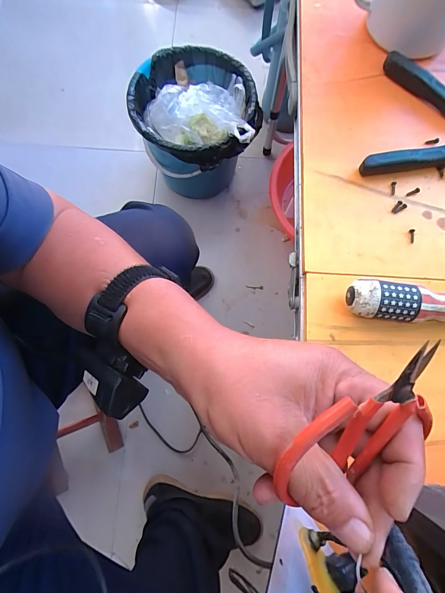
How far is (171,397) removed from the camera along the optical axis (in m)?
0.769

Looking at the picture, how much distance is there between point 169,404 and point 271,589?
2.112ft

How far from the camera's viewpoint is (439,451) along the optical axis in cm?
25.3

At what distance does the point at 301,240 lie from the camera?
30.7 cm

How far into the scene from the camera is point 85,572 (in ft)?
1.111

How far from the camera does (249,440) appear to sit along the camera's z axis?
0.150m

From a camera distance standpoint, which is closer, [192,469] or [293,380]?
[293,380]

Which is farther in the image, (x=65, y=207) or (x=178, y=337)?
(x=65, y=207)

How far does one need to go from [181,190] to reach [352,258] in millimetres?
687

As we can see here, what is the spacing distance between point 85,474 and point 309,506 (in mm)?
716

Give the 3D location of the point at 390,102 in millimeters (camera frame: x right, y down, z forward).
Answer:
(180, -208, 330)

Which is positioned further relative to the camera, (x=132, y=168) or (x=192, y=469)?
(x=132, y=168)

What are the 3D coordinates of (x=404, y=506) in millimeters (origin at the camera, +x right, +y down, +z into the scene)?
(79, 92, 135)

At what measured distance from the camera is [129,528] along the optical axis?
0.674 meters

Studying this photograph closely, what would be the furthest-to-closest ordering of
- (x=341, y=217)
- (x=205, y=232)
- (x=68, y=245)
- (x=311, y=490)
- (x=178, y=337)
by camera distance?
(x=205, y=232) > (x=341, y=217) > (x=68, y=245) > (x=178, y=337) > (x=311, y=490)

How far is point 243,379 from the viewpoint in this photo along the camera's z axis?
0.528ft

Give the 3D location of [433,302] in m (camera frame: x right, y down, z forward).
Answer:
(0.170, 0.005, 0.248)

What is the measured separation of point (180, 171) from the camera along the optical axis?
0.741 meters

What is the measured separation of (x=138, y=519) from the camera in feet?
2.252

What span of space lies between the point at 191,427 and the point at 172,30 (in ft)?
4.811

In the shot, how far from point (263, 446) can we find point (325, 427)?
33mm

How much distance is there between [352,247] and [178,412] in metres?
0.627

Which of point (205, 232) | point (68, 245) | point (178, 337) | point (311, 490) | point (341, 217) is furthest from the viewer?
point (205, 232)
